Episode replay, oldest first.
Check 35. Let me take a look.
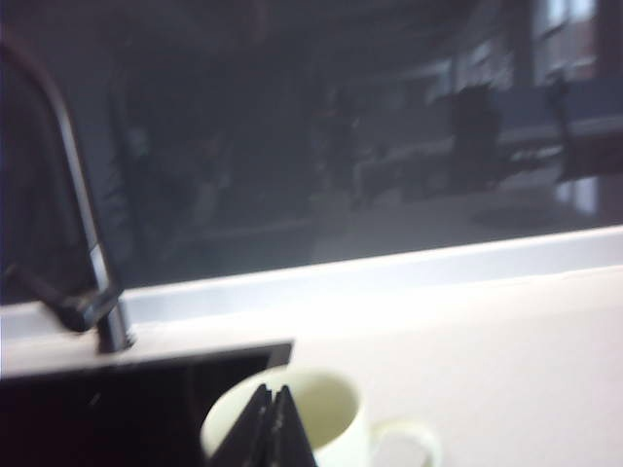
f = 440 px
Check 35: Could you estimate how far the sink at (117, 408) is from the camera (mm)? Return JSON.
{"answer_mm": 455}
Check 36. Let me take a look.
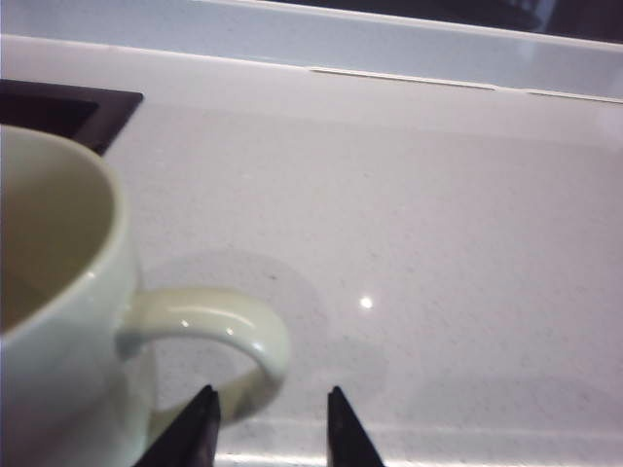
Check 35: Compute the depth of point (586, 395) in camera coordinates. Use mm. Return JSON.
{"answer_mm": 361}
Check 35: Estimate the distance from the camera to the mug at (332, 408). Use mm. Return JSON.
{"answer_mm": 273}
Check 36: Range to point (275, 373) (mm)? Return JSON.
{"answer_mm": 103}
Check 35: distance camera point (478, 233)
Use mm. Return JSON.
{"answer_mm": 630}
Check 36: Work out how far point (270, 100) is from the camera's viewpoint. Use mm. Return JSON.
{"answer_mm": 384}
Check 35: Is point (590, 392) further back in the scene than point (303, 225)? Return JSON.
{"answer": false}
